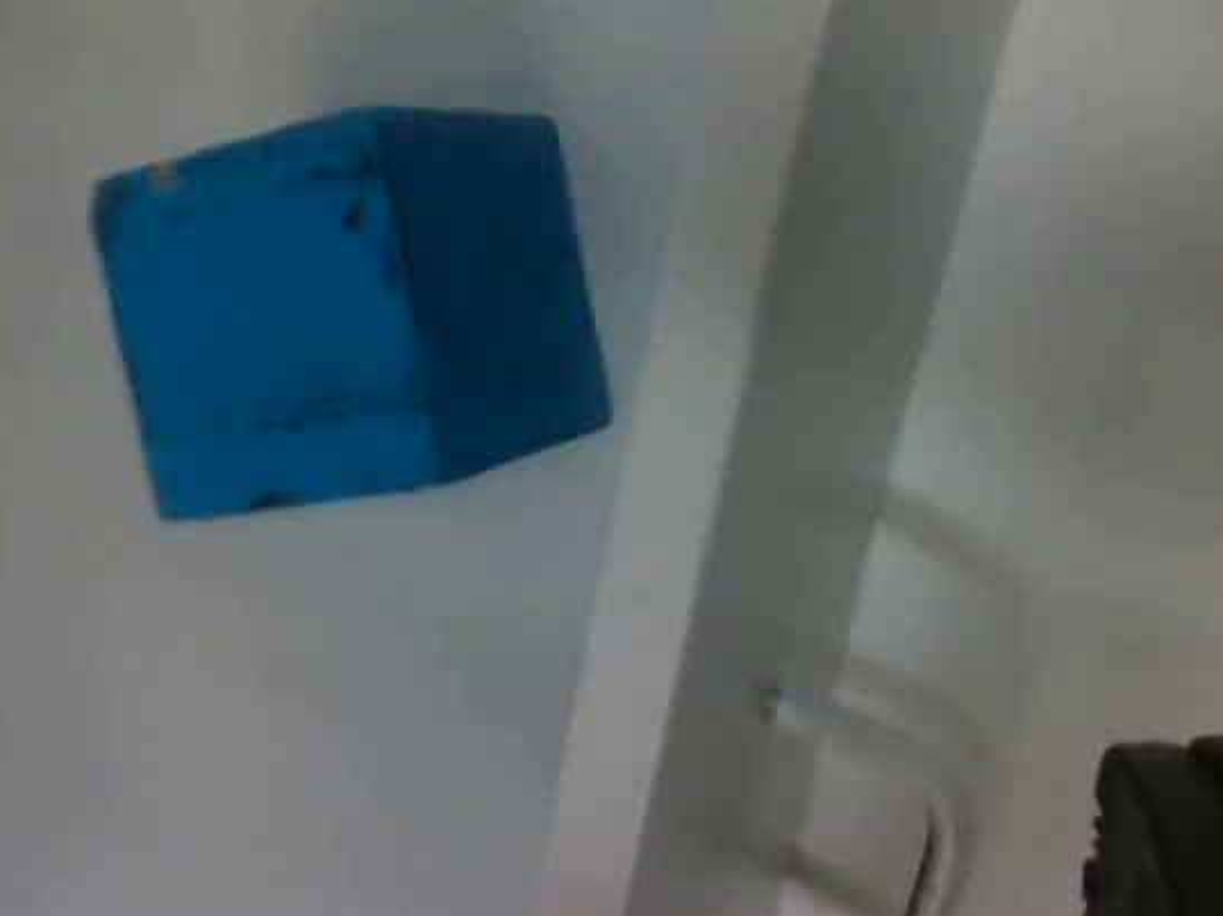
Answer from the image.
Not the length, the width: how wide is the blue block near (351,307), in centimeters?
5.0 cm

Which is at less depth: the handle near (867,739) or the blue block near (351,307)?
the blue block

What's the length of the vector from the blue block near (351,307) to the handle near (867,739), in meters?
0.101 m

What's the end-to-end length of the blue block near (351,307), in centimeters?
7.1 cm

